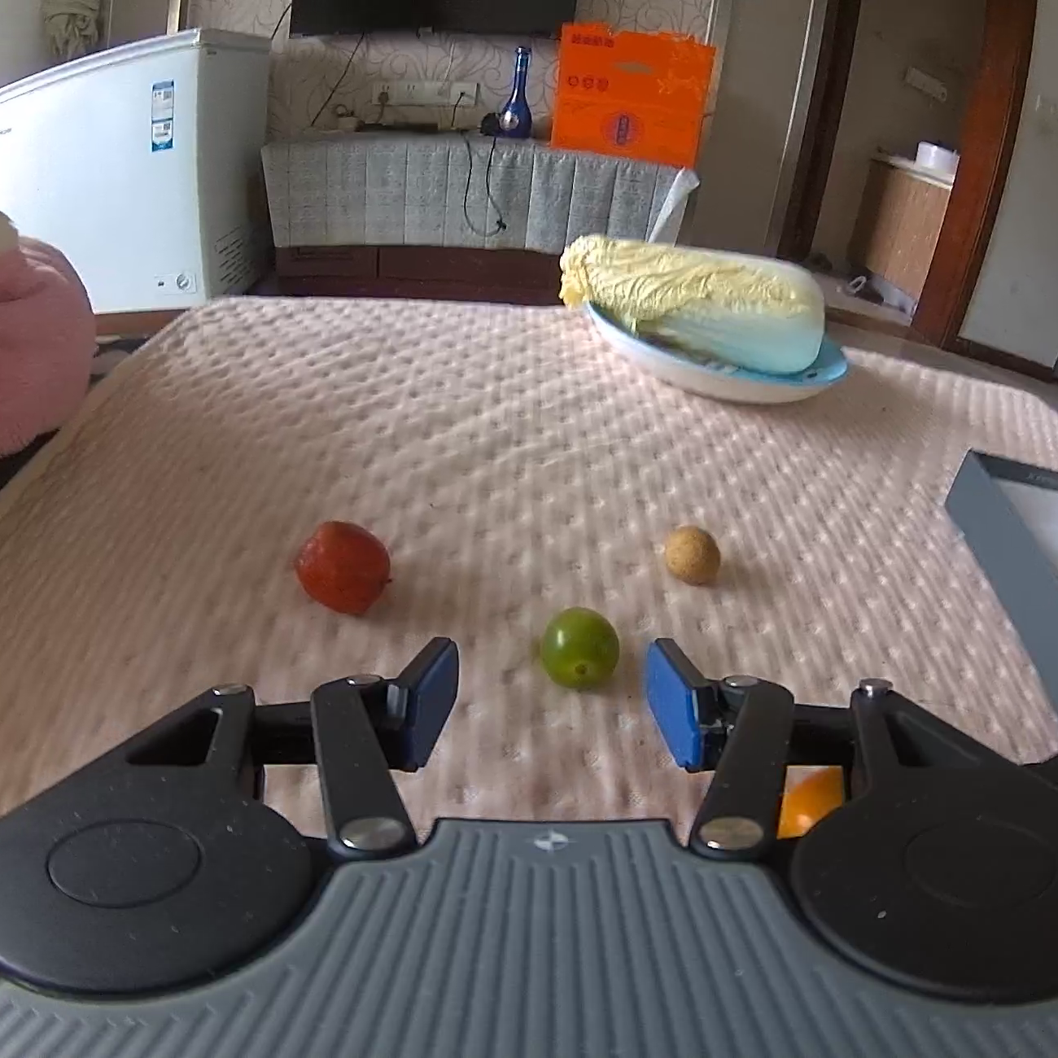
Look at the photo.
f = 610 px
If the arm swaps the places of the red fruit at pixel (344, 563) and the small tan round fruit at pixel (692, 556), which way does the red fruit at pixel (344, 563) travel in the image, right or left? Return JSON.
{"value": "right"}
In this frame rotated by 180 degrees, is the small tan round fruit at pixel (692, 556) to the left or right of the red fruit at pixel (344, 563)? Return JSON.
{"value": "left"}
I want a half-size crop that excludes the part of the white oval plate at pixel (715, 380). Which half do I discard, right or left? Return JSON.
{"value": "right"}
